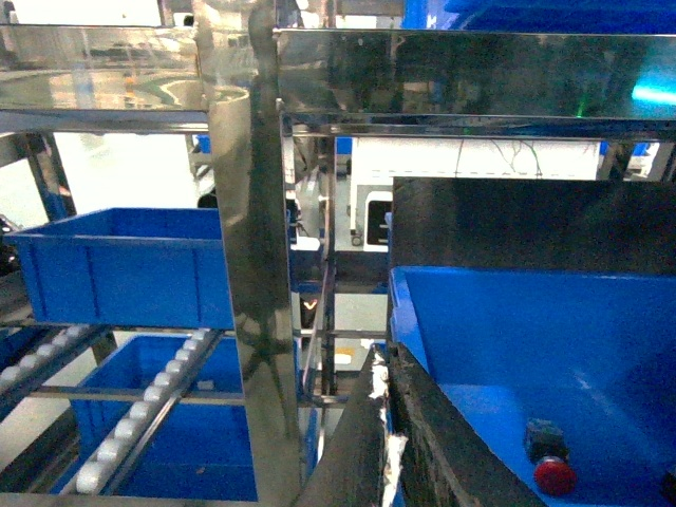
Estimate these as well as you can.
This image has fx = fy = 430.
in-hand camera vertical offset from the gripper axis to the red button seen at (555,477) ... Down by 321 mm.
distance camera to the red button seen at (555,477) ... 413 mm.
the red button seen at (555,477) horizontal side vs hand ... Right.
